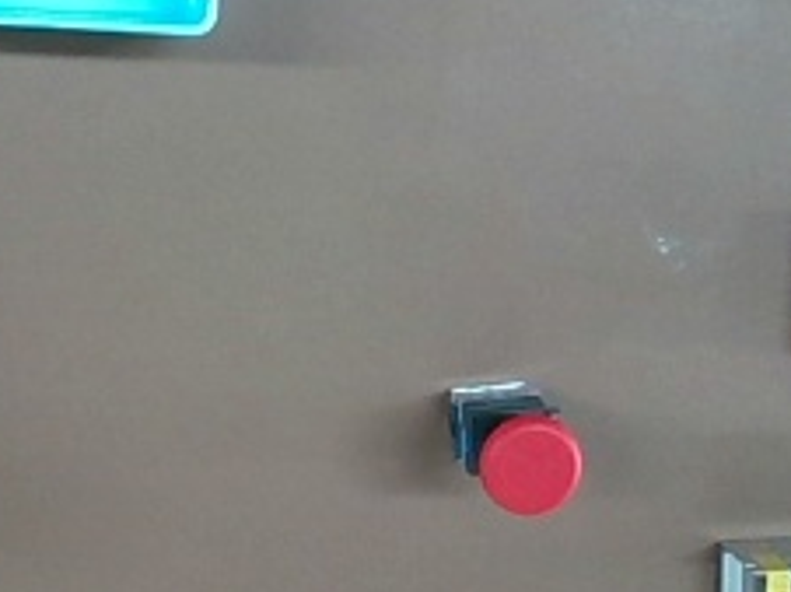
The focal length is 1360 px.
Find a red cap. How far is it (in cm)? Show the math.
Pixel: (533, 460)
Edge pixels: (481, 464), (582, 464)
Apparent size = 582 - 481 = 101 px
True size ≈ 3.9 cm
Distance = focal length × true size / apparent size = 1360 × 3.9 / 101 = 52.5 cm
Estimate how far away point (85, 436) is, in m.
0.58
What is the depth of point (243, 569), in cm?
58.7
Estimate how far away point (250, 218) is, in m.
0.57
